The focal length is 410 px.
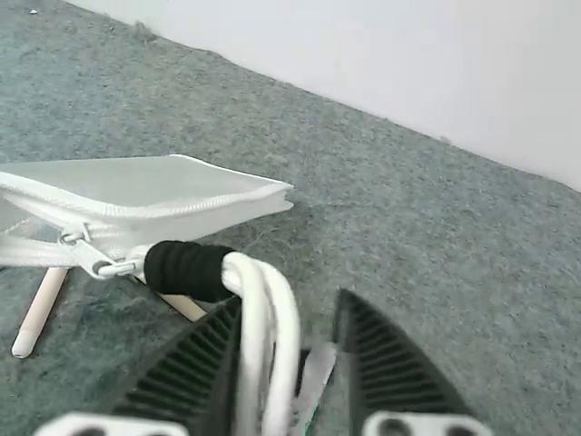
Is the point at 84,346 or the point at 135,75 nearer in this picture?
the point at 84,346

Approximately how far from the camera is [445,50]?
16.20 inches

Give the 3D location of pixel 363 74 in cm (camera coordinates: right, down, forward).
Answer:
(7.2, -16.3, 46.4)

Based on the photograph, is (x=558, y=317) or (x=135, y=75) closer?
(x=558, y=317)

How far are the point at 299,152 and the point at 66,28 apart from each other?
0.368 m

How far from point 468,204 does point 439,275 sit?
0.100 m

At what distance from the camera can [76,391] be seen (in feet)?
0.846

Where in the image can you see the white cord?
(265, 301)

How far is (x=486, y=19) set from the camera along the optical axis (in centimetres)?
37.9

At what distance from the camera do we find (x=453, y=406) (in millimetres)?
80

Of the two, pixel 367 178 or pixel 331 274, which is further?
pixel 367 178

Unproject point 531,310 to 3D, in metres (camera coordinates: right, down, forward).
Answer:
(0.190, 0.075, 0.337)

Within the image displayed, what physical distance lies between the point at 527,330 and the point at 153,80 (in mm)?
462

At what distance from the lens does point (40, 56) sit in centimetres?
49.1

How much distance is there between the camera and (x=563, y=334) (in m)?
0.325

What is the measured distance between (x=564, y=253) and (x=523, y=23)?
0.702 feet

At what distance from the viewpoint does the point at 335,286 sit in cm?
32.9

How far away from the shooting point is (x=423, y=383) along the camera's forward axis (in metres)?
0.086
